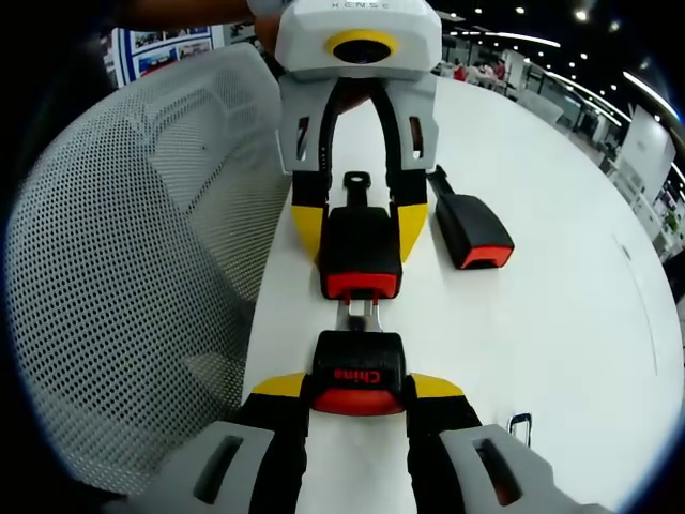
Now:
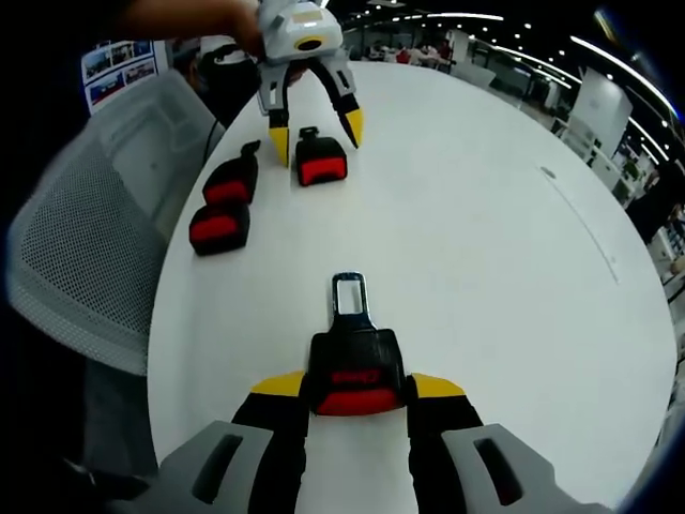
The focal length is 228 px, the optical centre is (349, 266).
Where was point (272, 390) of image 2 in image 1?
on the gripper
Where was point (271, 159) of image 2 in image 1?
hidden
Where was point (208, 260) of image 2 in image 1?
hidden
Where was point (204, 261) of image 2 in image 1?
hidden
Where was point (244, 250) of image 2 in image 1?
hidden
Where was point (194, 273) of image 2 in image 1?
hidden
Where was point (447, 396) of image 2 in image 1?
on the gripper
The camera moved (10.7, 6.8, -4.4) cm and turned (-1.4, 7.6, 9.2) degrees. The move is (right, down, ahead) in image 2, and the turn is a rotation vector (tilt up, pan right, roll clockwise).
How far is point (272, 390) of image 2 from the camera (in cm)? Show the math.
Same point in image 1: it moves with the camera, so can't triangulate
Depth ≈ 8.2 cm
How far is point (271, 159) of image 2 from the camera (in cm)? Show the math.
Same point in image 1: hidden, so can't triangulate
Depth ≈ 26.0 cm
